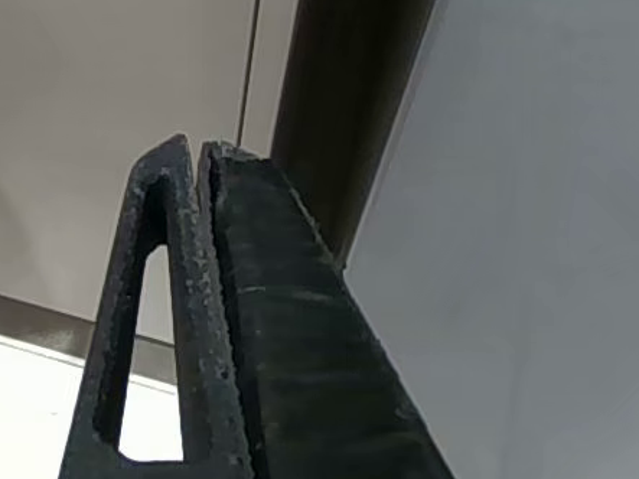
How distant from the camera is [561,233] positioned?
40.8cm

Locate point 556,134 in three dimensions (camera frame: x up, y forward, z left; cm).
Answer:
(3.8, 36.2, -8.3)

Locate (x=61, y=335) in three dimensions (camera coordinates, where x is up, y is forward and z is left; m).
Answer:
(-0.093, 0.864, 0.249)

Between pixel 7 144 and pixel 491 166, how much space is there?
332 mm

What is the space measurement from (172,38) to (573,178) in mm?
210

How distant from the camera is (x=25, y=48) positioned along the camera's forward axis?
495 mm

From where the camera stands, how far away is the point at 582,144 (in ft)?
1.19

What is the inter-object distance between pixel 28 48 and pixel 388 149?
0.23 metres

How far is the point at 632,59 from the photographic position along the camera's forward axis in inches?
12.84

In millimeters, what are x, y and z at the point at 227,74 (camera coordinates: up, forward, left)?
(87, 490, 51)

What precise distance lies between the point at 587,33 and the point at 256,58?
197 millimetres

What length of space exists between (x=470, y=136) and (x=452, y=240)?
68mm

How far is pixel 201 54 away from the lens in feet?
1.57

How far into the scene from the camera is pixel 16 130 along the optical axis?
1.840ft

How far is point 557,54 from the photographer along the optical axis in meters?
0.33

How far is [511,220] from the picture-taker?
407 mm

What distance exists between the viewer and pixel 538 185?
1.269 ft
